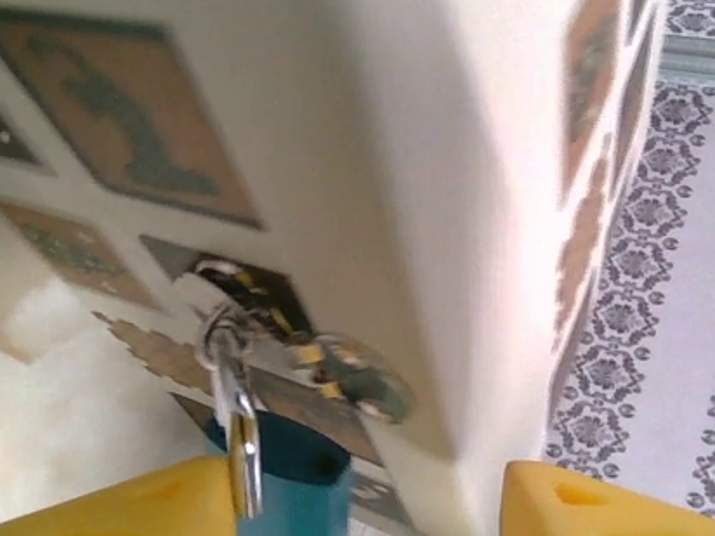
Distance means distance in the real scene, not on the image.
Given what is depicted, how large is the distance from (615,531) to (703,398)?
667 mm

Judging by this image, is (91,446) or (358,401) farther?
(91,446)

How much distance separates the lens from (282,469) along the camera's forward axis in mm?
106

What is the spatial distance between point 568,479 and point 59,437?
0.349ft

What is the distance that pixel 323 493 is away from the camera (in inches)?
4.17

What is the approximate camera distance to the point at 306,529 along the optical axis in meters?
0.111

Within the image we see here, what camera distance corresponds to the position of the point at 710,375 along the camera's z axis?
0.659 m

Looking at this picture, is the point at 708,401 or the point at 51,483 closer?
the point at 51,483

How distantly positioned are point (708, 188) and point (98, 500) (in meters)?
0.752

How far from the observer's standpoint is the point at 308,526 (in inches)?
4.34

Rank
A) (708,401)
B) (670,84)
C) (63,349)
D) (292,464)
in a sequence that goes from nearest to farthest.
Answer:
(292,464) → (63,349) → (708,401) → (670,84)

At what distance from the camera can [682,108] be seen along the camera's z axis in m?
0.736

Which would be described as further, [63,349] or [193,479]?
[63,349]

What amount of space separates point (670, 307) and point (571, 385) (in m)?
0.128

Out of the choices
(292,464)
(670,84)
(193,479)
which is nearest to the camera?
(193,479)

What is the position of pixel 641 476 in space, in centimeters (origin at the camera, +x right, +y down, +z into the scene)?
(27.2, 19.9, 65.5)

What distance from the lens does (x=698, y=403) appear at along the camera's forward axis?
0.657m

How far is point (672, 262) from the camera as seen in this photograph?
27.54 inches

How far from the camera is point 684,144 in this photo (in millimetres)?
727

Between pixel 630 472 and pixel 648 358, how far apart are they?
0.113 meters

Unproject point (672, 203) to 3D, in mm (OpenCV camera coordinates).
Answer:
(334, -68, 715)

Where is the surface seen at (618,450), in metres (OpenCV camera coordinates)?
(0.255, 0.178, 0.668)

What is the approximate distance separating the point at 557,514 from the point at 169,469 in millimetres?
47
